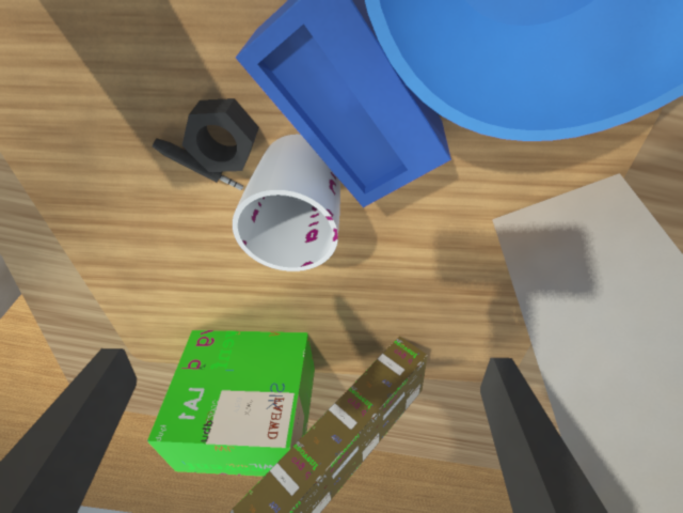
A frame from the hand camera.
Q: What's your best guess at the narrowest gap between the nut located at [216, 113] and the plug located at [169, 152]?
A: About 5 mm.
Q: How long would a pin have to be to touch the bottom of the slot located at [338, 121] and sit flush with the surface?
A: About 7 mm.
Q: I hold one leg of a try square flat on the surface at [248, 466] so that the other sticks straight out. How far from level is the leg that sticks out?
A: About 90°.
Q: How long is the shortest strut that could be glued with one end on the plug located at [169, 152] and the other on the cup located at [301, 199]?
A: About 13 mm.
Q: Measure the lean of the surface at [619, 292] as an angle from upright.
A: About 0°.
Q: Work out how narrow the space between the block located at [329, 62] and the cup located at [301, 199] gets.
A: About 7 mm.
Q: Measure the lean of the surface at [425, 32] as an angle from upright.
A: About 30°.
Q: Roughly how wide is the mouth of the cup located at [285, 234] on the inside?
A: About 45 mm.
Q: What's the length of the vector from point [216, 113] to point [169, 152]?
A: About 45 mm.
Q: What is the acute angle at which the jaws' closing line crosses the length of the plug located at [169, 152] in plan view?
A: About 32°.
